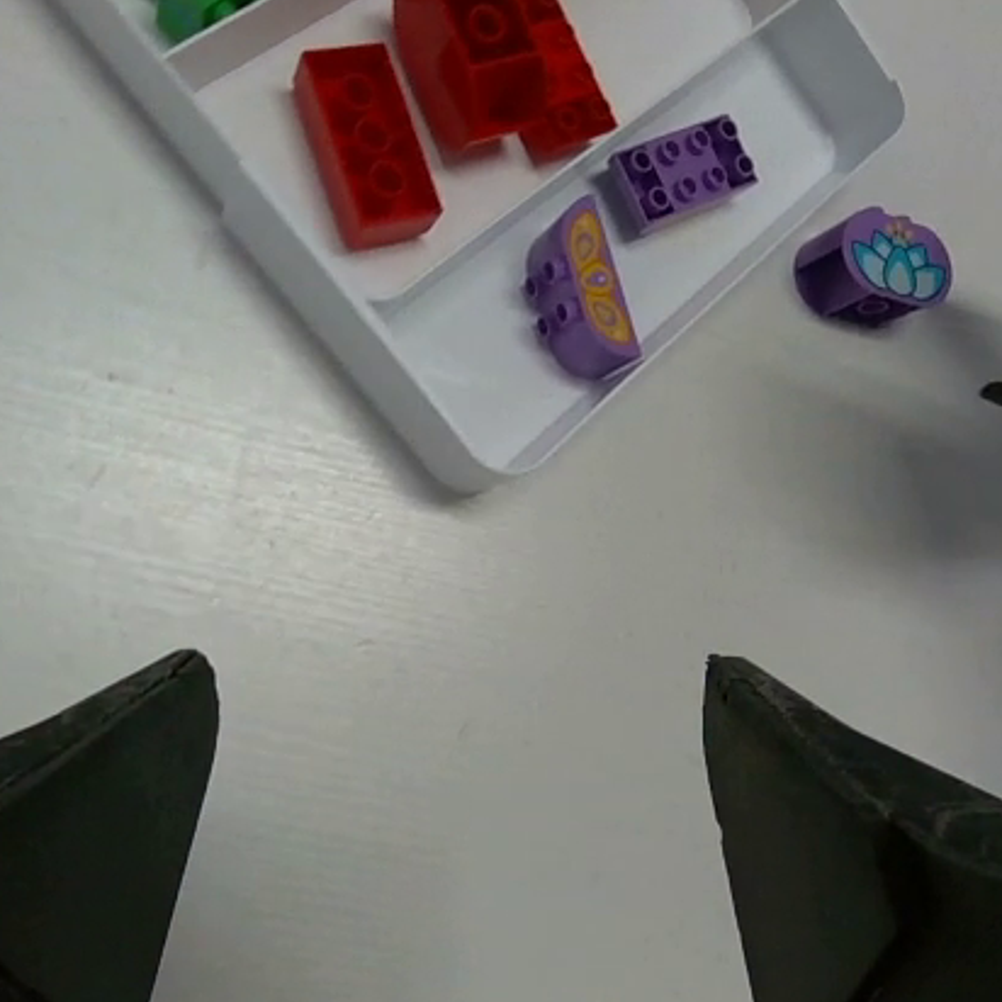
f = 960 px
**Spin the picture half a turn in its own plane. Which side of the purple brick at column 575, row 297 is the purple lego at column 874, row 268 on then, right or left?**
left

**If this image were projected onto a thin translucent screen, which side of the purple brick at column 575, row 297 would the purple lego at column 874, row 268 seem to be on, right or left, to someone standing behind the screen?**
left

